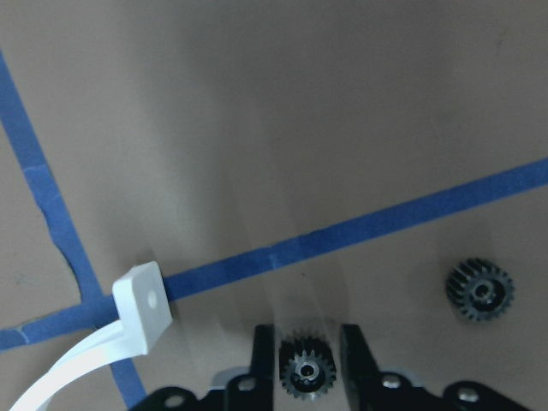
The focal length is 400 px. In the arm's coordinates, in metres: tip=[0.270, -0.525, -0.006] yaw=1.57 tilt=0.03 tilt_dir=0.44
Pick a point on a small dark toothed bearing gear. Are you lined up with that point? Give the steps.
Small dark toothed bearing gear: pixel (480, 288)
Going straight down, the gripper lands at: (307, 349)
Error right in the image: about 0.065 m
Error up in the image: about 0.025 m
Image right, in the arm's axes = (cos(yaw), sin(yaw)) = (cos(1.57), sin(1.57)) = (0.001, 1.000)
Image up, in the arm's axes = (-sin(yaw), cos(yaw)) = (-1.000, 0.001)
Move = error right * image right + error up * image up = 0.065 * (0.001, 1.000) + 0.025 * (-1.000, 0.001) = (-0.025, 0.065) m
Target = tip + move = (0.270, -0.525) + (-0.025, 0.065) = (0.245, -0.460) m
Distance to move = sqrt((-0.025)^2 + 0.065^2) = 0.070 m
Lined up (within 0.02 m)? 0.070 >= 0.02, so no
